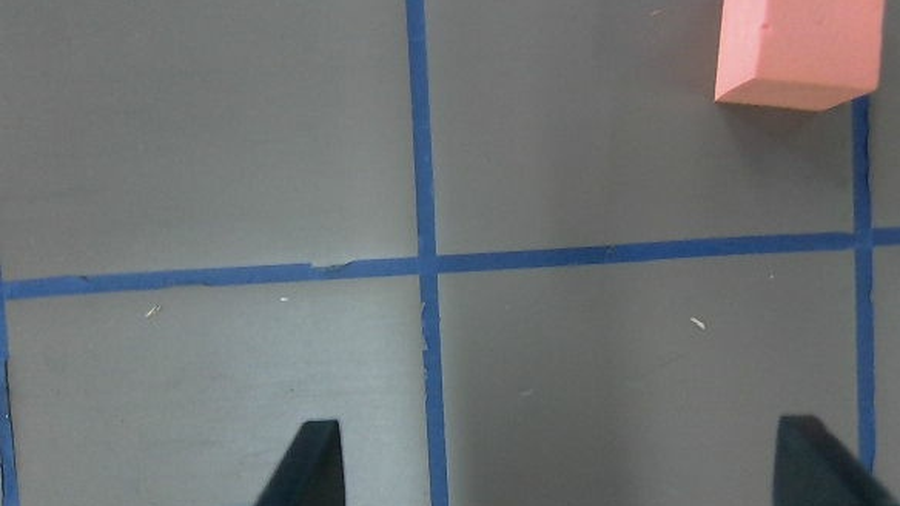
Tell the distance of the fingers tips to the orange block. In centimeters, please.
26.4cm
